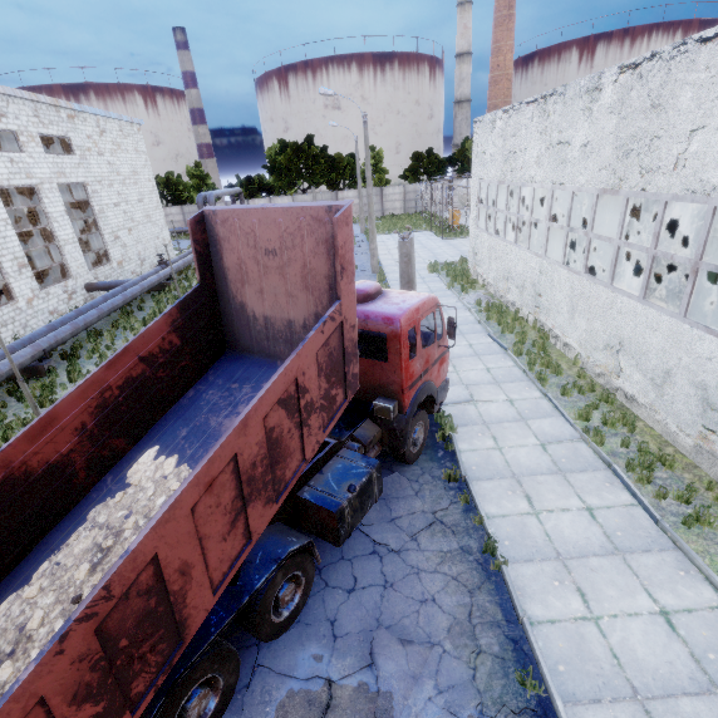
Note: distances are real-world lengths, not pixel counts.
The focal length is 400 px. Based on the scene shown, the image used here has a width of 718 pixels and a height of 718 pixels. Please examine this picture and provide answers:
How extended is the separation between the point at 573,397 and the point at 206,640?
10.4 metres

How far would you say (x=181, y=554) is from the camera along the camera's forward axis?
3.90m

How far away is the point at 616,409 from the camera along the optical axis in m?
10.6

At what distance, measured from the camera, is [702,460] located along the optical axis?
8425 mm

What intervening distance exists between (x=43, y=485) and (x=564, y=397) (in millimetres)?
11659

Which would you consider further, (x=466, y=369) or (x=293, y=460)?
(x=466, y=369)

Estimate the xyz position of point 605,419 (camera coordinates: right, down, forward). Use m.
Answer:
(6.04, 1.49, 9.90)

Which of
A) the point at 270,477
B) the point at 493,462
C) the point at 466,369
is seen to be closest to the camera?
the point at 270,477

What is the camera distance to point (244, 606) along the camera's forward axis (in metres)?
5.05

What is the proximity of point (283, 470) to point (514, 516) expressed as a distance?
198 inches

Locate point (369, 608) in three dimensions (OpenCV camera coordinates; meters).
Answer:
(0.16, 3.94, 6.34)

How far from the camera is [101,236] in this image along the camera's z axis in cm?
2698

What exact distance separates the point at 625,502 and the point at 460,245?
27.2 m

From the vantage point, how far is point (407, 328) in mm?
7550

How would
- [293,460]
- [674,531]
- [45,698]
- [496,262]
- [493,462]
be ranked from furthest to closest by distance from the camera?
[496,262] → [493,462] → [674,531] → [293,460] → [45,698]

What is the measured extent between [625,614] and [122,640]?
21.8 ft

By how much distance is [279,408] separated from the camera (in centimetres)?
479

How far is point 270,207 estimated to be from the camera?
19.6ft

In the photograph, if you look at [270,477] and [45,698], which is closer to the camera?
[45,698]

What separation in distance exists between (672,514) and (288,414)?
7483mm

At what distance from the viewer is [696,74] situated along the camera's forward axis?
25.6 feet

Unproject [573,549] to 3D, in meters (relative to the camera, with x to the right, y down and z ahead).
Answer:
(3.71, 3.30, 7.00)

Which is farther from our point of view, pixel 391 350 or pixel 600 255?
pixel 600 255
